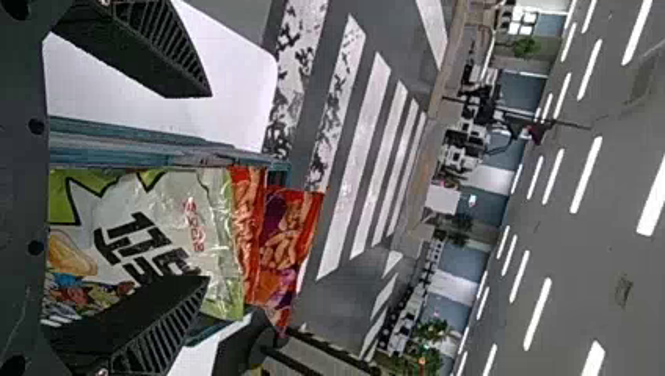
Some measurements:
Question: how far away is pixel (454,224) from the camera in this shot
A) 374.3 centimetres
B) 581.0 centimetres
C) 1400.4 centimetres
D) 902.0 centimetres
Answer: C)

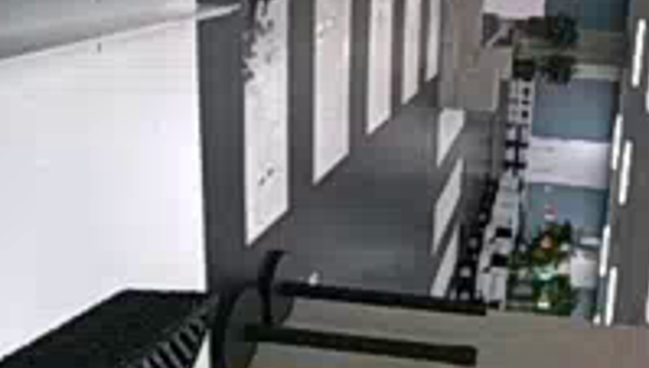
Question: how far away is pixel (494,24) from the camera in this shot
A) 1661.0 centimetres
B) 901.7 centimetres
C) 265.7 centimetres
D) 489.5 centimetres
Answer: B)

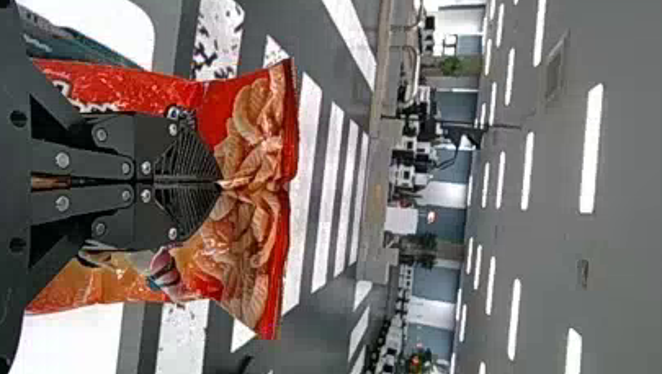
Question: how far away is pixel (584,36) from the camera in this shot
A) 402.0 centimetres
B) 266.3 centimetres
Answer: A)

